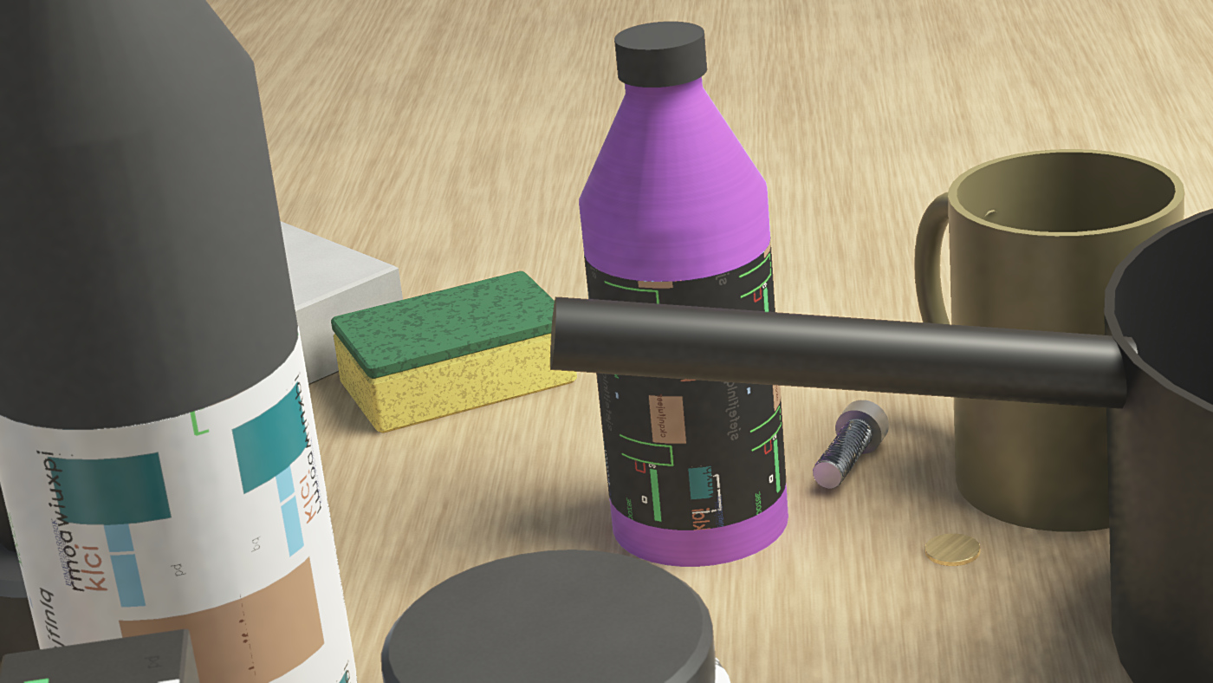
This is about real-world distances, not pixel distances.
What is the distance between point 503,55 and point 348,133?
14.4 centimetres

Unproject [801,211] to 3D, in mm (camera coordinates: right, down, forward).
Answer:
(95, -63, 1065)

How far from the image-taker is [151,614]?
59.1 centimetres

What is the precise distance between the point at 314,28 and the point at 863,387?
0.85 m

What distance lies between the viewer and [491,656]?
465mm

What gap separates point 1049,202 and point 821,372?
201 millimetres

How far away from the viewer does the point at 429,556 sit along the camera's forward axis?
79.9 centimetres

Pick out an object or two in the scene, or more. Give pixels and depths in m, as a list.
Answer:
- bolt [851,441]: 0.821 m
- coin [952,549]: 0.767 m

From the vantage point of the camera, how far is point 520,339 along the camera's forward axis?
89.8 centimetres

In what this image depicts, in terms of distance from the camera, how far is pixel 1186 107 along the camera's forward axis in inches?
45.03

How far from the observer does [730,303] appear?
73.7 cm

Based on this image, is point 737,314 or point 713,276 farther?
point 713,276

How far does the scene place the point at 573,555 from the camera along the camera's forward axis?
19.68 inches

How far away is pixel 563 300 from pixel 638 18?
0.76 m

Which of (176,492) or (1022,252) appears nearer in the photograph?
(176,492)

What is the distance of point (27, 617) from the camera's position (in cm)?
74.2

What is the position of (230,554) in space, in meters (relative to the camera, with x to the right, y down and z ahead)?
(-0.101, 0.057, 0.591)
